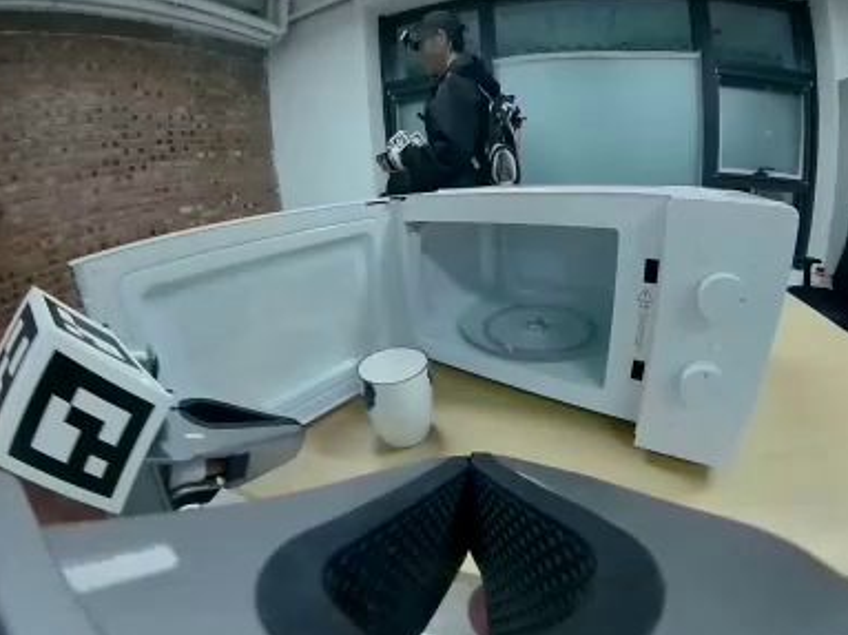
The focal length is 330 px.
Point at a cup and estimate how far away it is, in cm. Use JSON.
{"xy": [397, 397], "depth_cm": 31.5}
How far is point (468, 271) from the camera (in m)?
0.608
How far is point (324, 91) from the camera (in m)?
2.512
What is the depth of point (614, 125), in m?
2.173
